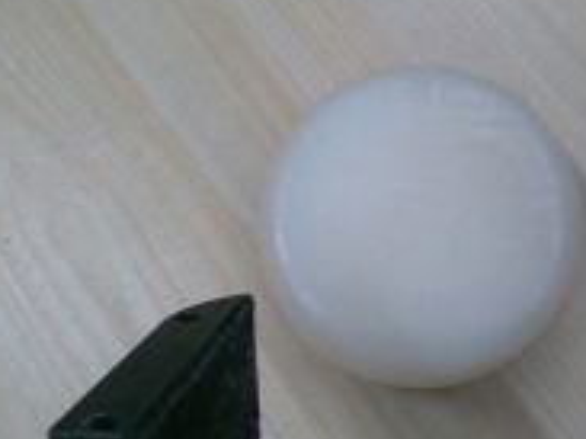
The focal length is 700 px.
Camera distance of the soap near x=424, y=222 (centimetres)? Approx. 13.4 centimetres
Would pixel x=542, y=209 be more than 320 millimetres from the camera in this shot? No
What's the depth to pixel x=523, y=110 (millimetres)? Approx. 138 millimetres
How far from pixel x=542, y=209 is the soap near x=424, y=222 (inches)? Approx. 0.9 inches
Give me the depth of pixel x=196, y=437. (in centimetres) Approx. 7.8 centimetres
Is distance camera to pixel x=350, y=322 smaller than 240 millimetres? Yes
